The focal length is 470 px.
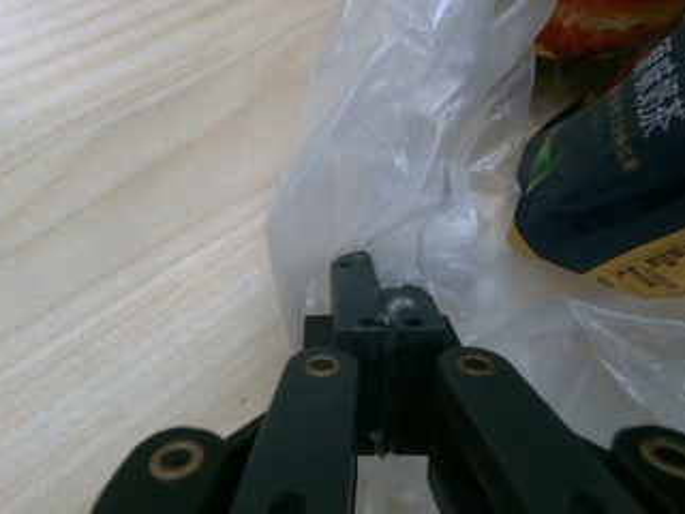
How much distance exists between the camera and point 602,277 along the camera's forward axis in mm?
130

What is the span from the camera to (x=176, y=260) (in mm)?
124

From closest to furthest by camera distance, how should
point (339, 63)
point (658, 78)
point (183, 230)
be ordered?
1. point (658, 78)
2. point (183, 230)
3. point (339, 63)

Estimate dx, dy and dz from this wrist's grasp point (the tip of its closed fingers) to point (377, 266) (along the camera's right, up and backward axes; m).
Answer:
(0.002, 0.005, -0.003)

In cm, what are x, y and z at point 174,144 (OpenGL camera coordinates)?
(-4.9, 3.3, -13.5)

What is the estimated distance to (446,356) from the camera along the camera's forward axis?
0.073 m

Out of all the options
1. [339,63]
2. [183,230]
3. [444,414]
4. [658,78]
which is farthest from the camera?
[339,63]

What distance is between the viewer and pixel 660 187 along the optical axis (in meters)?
0.103

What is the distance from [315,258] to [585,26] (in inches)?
4.81

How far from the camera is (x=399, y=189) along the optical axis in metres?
0.130

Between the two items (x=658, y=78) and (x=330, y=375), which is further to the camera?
(x=658, y=78)

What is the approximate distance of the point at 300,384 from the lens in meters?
0.067

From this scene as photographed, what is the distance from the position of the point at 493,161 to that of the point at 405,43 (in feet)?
0.157

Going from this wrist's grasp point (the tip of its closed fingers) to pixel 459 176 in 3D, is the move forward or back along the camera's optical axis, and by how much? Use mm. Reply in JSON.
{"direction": "forward", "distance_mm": 28}

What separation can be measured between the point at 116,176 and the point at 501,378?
112 millimetres

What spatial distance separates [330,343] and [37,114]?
0.364 ft

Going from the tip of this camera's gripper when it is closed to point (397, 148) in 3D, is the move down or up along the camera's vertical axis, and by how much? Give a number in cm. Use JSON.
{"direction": "up", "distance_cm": 3.9}

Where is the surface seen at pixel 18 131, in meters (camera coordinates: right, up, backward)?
(-0.090, 0.035, -0.126)

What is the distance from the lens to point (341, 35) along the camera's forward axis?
0.525 ft

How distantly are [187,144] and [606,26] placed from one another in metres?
0.140

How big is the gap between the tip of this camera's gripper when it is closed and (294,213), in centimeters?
2.8

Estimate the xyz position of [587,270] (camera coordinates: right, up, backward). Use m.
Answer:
(0.068, -0.004, -0.131)

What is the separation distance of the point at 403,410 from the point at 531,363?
5.6 centimetres

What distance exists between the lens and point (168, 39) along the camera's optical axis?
0.147 metres

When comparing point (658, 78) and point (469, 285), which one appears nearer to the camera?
point (658, 78)

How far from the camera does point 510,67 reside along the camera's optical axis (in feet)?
0.532

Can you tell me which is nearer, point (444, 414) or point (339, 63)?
point (444, 414)
